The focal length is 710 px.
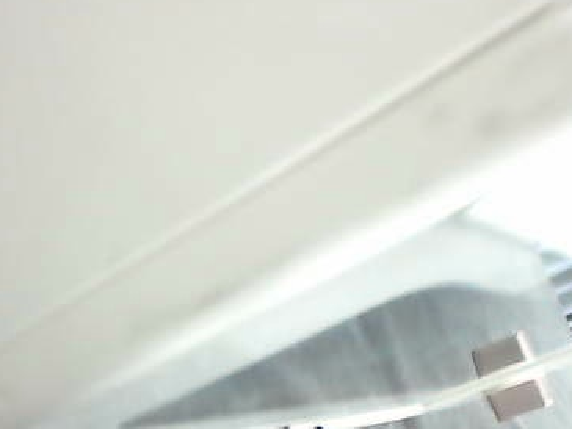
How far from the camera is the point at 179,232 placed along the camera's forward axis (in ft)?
0.319

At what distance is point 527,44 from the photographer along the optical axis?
7.5 centimetres

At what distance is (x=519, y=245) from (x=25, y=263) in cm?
8.1

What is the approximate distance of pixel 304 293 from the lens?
97mm

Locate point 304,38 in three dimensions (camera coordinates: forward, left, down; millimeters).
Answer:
(90, -2, -22)

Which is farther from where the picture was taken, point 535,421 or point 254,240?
point 535,421

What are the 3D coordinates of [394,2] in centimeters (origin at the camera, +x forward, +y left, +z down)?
(8.4, -1.2, -2.4)

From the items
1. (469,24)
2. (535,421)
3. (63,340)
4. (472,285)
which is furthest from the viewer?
(535,421)

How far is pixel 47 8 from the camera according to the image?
0.398ft

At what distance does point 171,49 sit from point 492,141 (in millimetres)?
49

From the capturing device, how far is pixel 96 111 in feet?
0.362

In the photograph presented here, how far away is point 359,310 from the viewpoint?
123 millimetres

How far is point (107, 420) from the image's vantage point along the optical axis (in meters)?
0.136

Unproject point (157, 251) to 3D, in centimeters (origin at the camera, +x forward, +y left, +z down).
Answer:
(9.9, 1.8, 0.5)

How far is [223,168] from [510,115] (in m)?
0.037

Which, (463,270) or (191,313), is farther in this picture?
(463,270)

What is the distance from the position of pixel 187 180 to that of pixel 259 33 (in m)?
0.021

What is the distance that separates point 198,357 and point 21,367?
2.9 cm

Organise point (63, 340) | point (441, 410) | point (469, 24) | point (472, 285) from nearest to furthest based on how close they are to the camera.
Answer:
point (469, 24), point (63, 340), point (472, 285), point (441, 410)

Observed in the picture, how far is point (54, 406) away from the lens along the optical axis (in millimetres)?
110

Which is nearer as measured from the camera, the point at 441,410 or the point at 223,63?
the point at 223,63

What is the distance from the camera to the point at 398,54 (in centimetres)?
8.2
